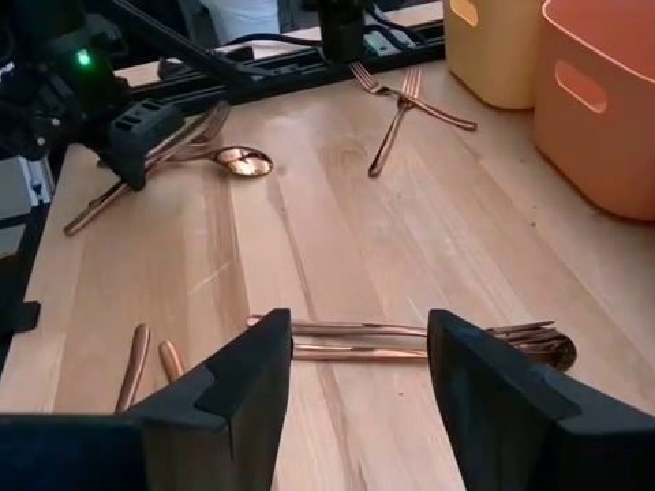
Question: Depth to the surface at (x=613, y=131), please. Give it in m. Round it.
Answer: 0.31 m

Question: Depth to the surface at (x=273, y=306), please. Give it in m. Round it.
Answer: 0.33 m

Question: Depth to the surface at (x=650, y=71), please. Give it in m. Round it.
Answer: 0.44 m

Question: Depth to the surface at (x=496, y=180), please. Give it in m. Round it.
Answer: 0.39 m

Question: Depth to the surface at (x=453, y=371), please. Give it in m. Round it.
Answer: 0.09 m

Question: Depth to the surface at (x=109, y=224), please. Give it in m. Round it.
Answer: 0.41 m

